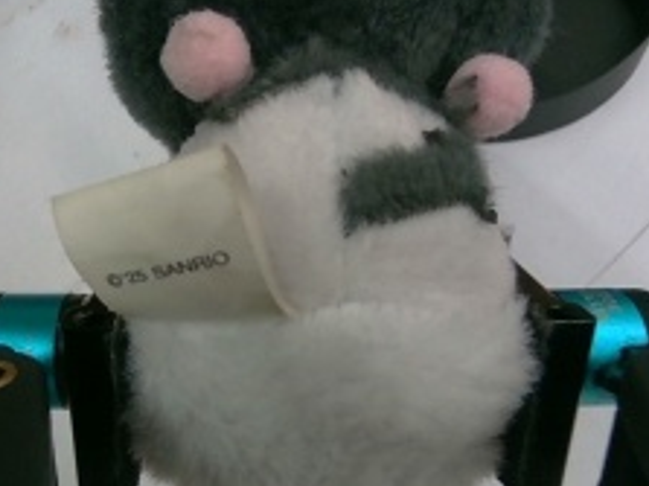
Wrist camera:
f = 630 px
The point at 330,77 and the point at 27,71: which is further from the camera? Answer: point at 27,71
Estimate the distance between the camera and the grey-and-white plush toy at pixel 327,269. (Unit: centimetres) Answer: 7.3
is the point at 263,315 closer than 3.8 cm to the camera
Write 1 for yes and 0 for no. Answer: 0
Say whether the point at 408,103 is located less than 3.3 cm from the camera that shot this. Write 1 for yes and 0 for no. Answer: 0
